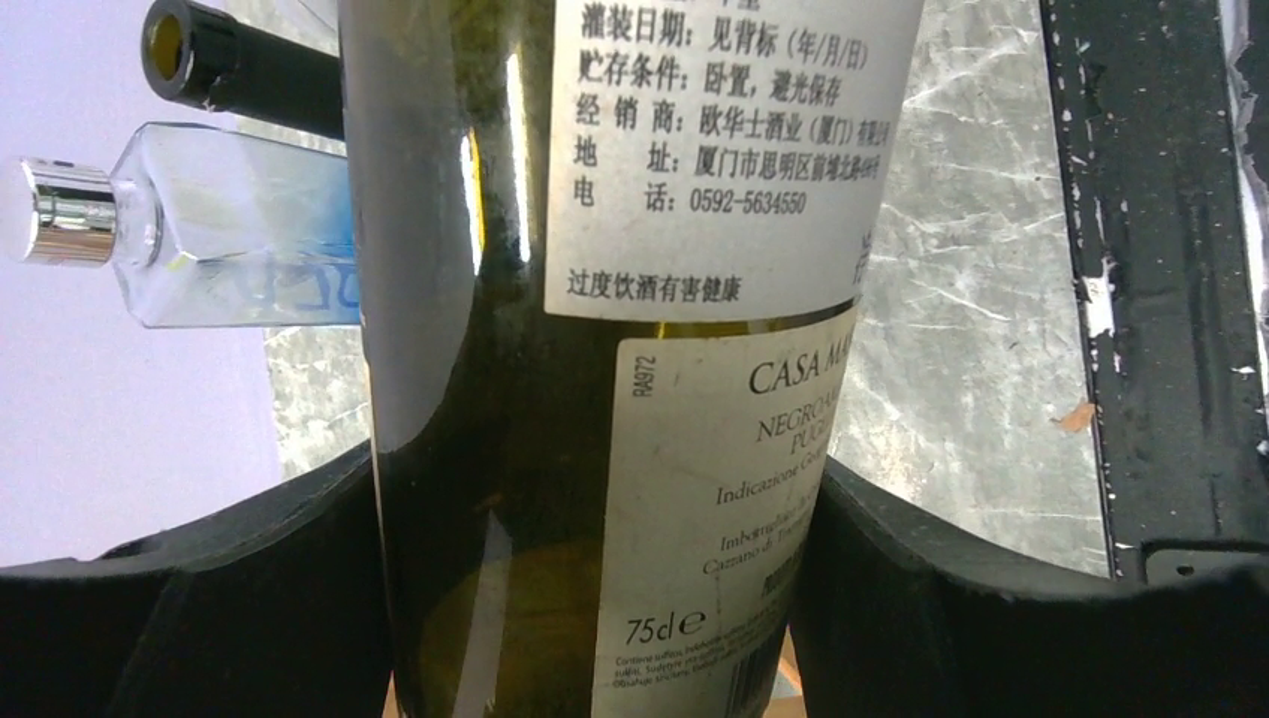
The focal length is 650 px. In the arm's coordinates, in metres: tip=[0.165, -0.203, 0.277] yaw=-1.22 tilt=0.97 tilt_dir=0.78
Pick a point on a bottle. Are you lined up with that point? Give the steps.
Bottle: pixel (618, 156)
Spot straight below the gripper: (856, 381)
Offset right in the picture ≈ 0.047 m (as if seen from straight overhead; perspective puts the point's pixel left of the landing spot)
Offset up in the picture ≈ 0.041 m
Picture right, in the arm's axes = (cos(yaw), sin(yaw)) = (cos(-1.22), sin(-1.22)) = (0.344, -0.939)
Picture up, in the arm's axes = (-sin(yaw), cos(yaw)) = (0.939, 0.344)
Move = offset right * picture right + offset up * picture up = 0.047 * (0.344, -0.939) + 0.041 * (0.939, 0.344) = (0.055, -0.030) m
New position = tip + move = (0.165, -0.203) + (0.055, -0.030) = (0.220, -0.233) m
Length of the move = sqrt(0.055^2 + (-0.030)^2) = 0.063 m
Lined up (within 0.02 m)? 0.063 >= 0.02, so no
